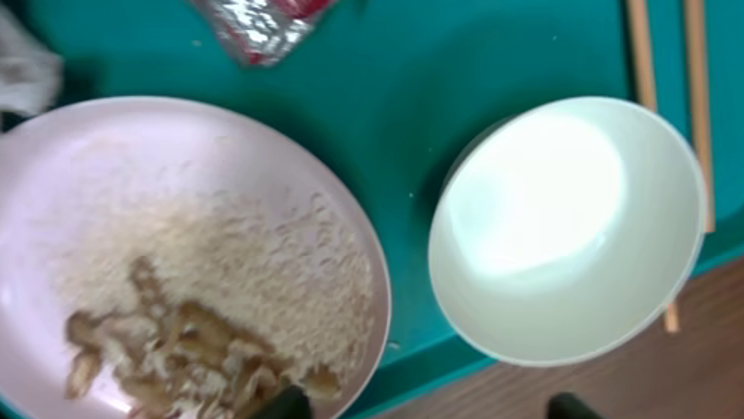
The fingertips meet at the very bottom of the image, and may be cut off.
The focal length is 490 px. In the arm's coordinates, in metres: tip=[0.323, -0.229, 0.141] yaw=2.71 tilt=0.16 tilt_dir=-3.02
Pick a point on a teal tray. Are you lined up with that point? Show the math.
Teal tray: at (436, 56)
Where the gripper would land: (386, 200)
Gap right in the image ≈ 0.024 m
Gap up in the image ≈ 0.064 m
Image right, in the arm's axes = (cos(yaw), sin(yaw)) = (cos(2.71), sin(2.71)) = (-0.908, 0.418)
Image up, in the arm's axes = (-sin(yaw), cos(yaw)) = (-0.418, -0.908)
Move = gap right × image right + gap up × image up = 0.024 × (-0.908, 0.418) + 0.064 × (-0.418, -0.908) = (-0.049, -0.048) m
Target = tip + move = (0.323, -0.229) + (-0.049, -0.048) = (0.274, -0.277) m
Distance to move = √((-0.049)² + (-0.048)²) = 0.069 m
Lined up (within 0.02 m)? 0.069 ≥ 0.02, so no
